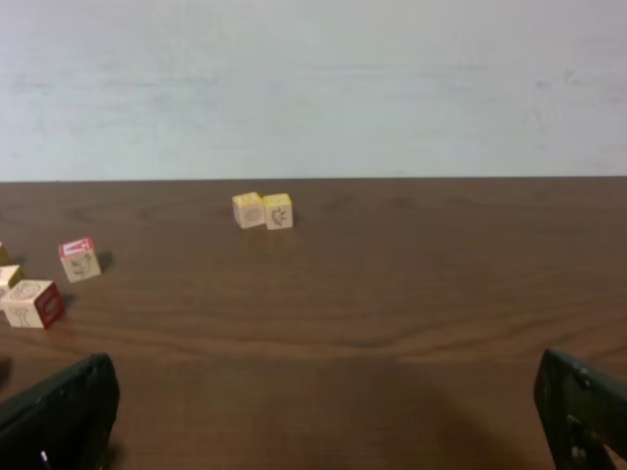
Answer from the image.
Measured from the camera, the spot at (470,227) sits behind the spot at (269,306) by 0.107 metres.
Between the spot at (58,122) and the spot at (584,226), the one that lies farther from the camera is the spot at (58,122).
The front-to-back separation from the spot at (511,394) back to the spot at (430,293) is 0.099 metres.
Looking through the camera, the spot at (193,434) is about 0.277 metres away.
